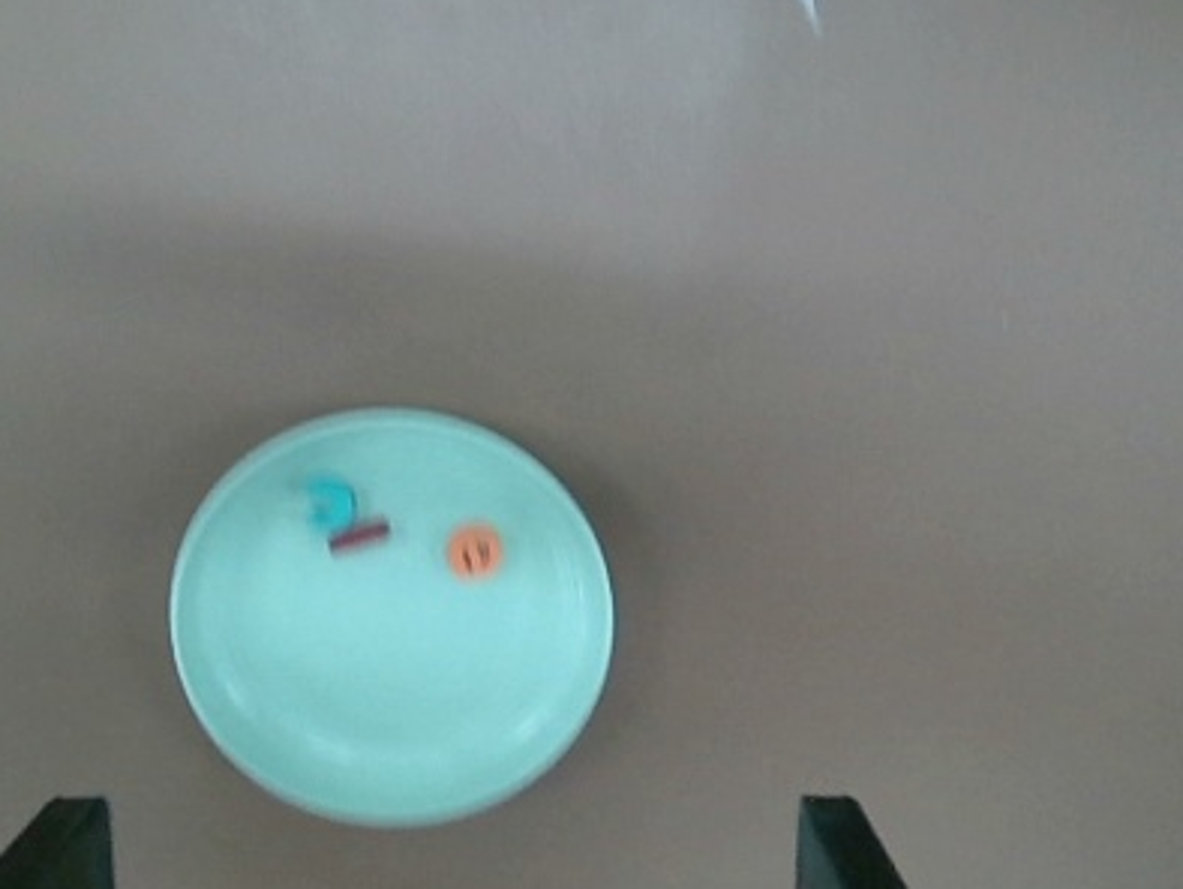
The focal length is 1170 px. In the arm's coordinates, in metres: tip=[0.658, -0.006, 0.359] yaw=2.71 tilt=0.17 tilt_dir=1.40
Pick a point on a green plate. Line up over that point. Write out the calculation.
Green plate: pixel (394, 686)
Going straight down, the gripper lands at: (470, 315)
Offset right in the picture ≈ -0.042 m
Offset up in the picture ≈ -0.176 m
Picture right, in the arm's axes = (cos(yaw), sin(yaw)) = (cos(2.71), sin(2.71)) = (-0.908, 0.418)
Picture up, in the arm's axes = (-sin(yaw), cos(yaw)) = (-0.418, -0.908)
Move = offset right * picture right + offset up * picture up = -0.042 * (-0.908, 0.418) + (-0.176) * (-0.418, -0.908) = (0.112, 0.142) m
Goal = tip + move = (0.658, -0.006) + (0.112, 0.142) = (0.770, 0.136) m
Distance to move = sqrt(0.112^2 + 0.142^2) = 0.181 m
Already lined up (within 0.02 m)? 0.181 >= 0.02, so no
